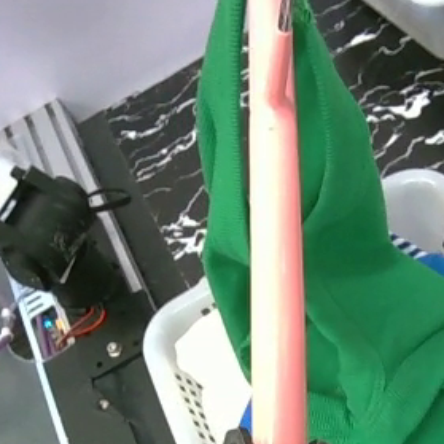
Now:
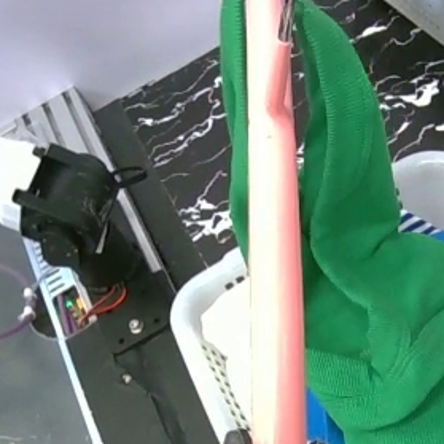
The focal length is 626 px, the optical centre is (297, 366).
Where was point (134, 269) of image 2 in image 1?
[113, 290]
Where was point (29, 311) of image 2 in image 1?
[7, 332]
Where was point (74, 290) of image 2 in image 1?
[53, 310]
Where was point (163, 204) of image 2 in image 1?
[145, 221]
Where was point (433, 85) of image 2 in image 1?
[423, 95]
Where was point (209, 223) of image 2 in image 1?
[191, 241]
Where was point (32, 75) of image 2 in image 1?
[13, 87]
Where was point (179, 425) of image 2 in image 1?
out of view
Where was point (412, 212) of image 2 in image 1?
[397, 233]
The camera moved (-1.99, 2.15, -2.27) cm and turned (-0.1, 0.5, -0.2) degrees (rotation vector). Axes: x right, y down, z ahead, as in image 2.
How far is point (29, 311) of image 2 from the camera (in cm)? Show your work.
In image 1: (7, 332)
Lens distortion: small
With the camera's turn undone = (7, 332) rotated by (0.1, -0.5, 0.2) degrees = (0, 330)
Parallax in x = 0 - 29 = -29 px
Pixels from centre = 0 - 297 = -297 px
Depth = (focal length * move right - pixels from centre * move ahead) / parallax = (626 * (-1.99) - (-297) * (-2.27)) / (-29) = (-1245.74 - 674.19) / (-29) = -1919.93 / (-29) = 66.2 cm
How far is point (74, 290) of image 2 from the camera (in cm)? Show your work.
In image 1: (53, 310)
Lens distortion: small
With the camera's turn undone = (53, 310) rotated by (0.1, -0.5, 0.2) degrees = (47, 308)
Parallax in x = 47 - 74 = -27 px
Pixels from centre = 47 - 297 = -250 px
Depth = (focal length * move right - pixels from centre * move ahead) / parallax = (626 * (-1.99) - (-250) * (-2.27)) / (-27) = (-1245.74 - 567.5) / (-27) = -1813.24 / (-27) = 67.2 cm
